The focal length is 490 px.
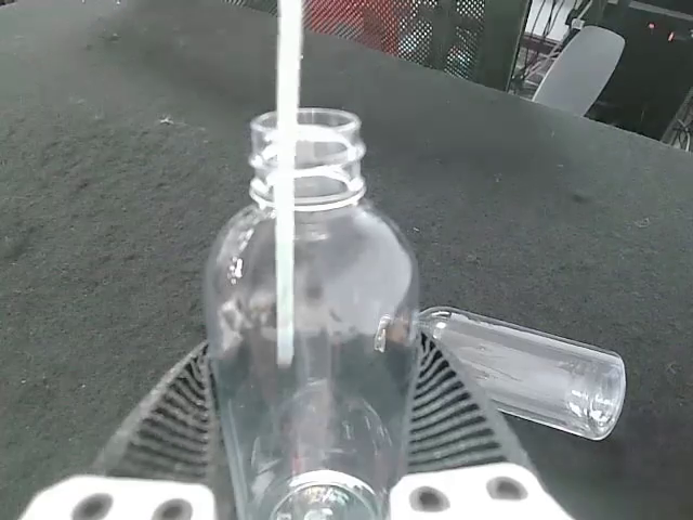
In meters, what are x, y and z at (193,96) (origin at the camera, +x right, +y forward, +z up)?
(-0.125, 0.415, 0.132)

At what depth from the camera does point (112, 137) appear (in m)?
0.382

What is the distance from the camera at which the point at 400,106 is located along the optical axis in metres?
0.404

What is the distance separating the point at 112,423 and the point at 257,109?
0.262 m

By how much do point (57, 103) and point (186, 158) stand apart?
144 millimetres

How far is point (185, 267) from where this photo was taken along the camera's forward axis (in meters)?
0.301

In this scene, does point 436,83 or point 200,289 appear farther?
point 436,83

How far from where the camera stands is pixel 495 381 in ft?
0.811

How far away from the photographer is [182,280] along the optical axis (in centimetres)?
29.5

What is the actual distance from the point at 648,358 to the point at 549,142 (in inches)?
7.02

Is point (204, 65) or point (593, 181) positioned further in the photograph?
point (204, 65)

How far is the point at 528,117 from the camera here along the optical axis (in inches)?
15.45

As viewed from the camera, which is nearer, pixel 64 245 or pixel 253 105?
pixel 64 245

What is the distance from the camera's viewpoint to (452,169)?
35.3 centimetres

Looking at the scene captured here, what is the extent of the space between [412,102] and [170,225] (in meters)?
0.219

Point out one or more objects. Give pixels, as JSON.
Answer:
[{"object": "tube", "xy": [287, 163]}, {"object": "open bottle", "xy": [326, 272]}]

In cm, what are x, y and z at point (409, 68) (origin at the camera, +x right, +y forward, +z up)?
(6.1, 44.3, 16.7)

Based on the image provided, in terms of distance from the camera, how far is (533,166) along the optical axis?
1.163ft
